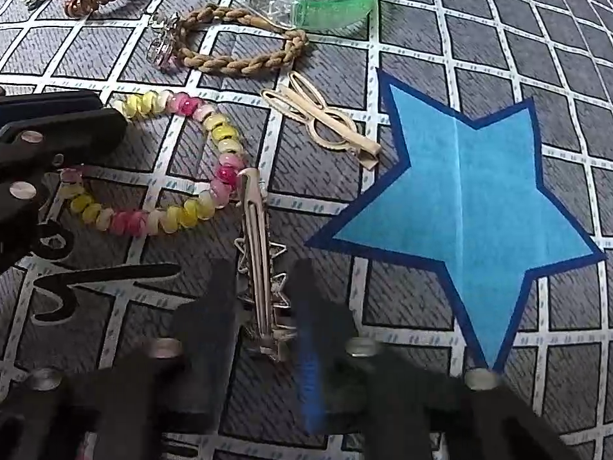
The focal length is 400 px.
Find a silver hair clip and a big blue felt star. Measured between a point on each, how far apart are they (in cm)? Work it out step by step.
Silver hair clip: at (268, 299), depth ≈ 12.2 cm
Big blue felt star: at (464, 206), depth ≈ 13.9 cm
Difference in the image plane ≈ 8.2 cm
Depth difference = 13.9 - 12.2 = 1.7 cm
Distance = √(difference in the image plane² + depth difference²) = √(8.2² + 1.7²) = 8.4 cm
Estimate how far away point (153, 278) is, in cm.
12.9
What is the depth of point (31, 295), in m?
0.125
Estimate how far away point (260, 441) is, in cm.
10.3
